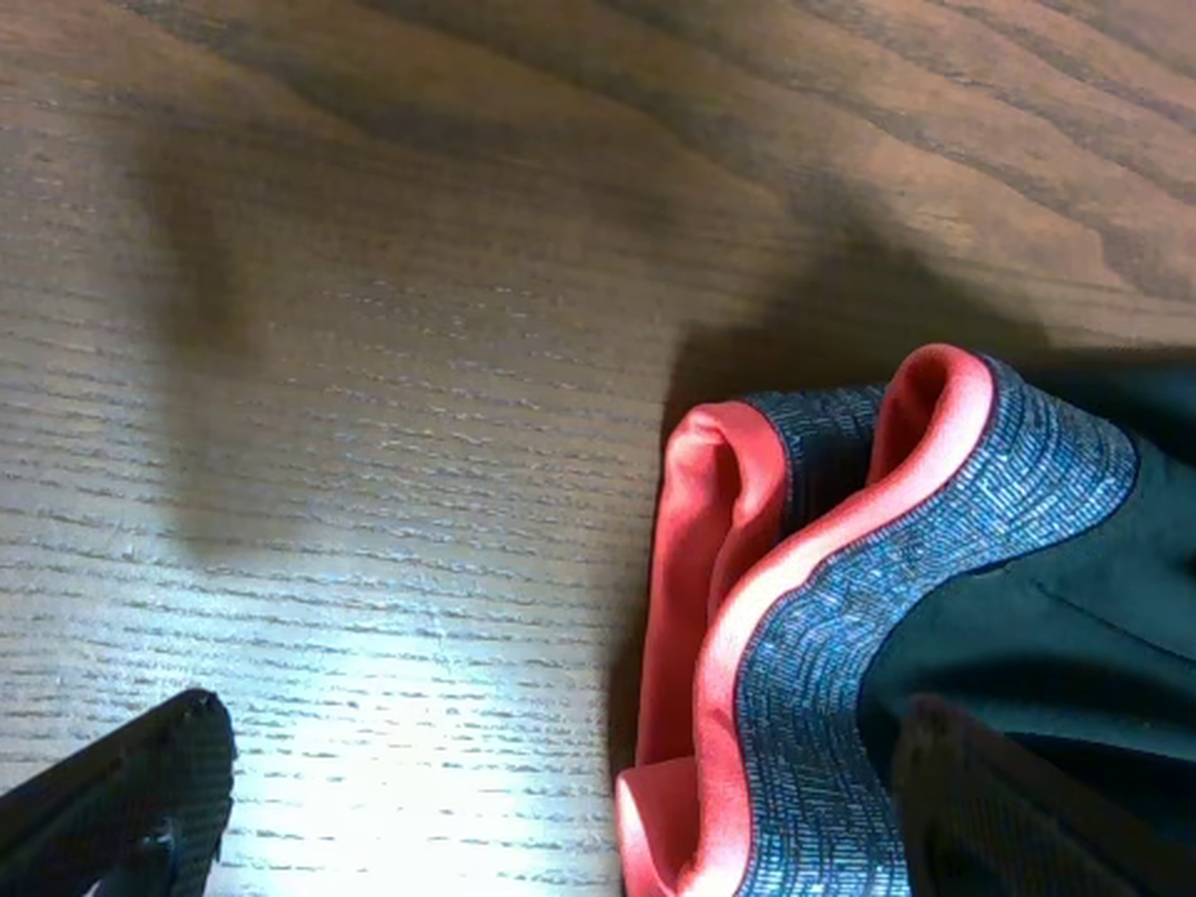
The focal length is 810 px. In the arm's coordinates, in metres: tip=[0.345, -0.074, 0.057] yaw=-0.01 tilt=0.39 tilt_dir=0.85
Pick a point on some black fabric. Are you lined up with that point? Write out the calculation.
Black fabric: pixel (1139, 646)
Spot straight below the gripper: (457, 563)
Error right in the picture: about 0.161 m
Error up in the picture: about -0.027 m
Picture right, in the arm's axes = (cos(yaw), sin(yaw)) = (cos(-0.01), sin(-0.01)) = (1.000, -0.010)
Picture up, in the arm's axes = (-sin(yaw), cos(yaw)) = (0.010, 1.000)
Move = error right * picture right + error up * picture up = 0.161 * (1.000, -0.010) + (-0.027) * (0.010, 1.000) = (0.161, -0.029) m
Target = tip + move = (0.345, -0.074) + (0.161, -0.029) = (0.506, -0.103) m
Distance to move = sqrt(0.161^2 + (-0.029)^2) = 0.164 m
Lined up (within 0.02 m)? 0.164 >= 0.02, so no
